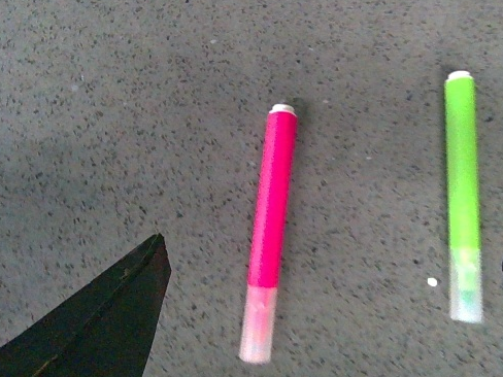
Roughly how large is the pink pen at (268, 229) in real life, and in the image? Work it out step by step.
Real span ≈ 13.1 cm
Opposite edges: (253, 363), (283, 104)
Span in the image = √((283 − 253)² + (363 − 104)²) = 261 px
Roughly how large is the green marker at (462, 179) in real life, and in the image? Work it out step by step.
Real span ≈ 12.9 cm
Opposite edges: (460, 71), (466, 321)
Span in the image = √((466 − 460)² + (321 − 71)²) = 250 px
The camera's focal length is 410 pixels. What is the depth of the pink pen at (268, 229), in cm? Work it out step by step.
Depth = focal length × real span / span in the image = 410 × 13.1 / 261 = 20.6 cm
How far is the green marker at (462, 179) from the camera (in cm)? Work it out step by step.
Depth = focal length × real span / span in the image = 410 × 12.9 / 250 = 21.2 cm
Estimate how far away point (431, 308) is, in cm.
20.7
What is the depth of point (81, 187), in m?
0.23
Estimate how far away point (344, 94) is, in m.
0.23
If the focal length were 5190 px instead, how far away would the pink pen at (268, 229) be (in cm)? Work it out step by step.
Depth = focal length × real span / span in the image = 5190 × 13.1 / 261 = 260.5 cm
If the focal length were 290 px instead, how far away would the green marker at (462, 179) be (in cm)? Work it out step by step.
Depth = focal length × real span / span in the image = 290 × 12.9 / 250 = 15.0 cm
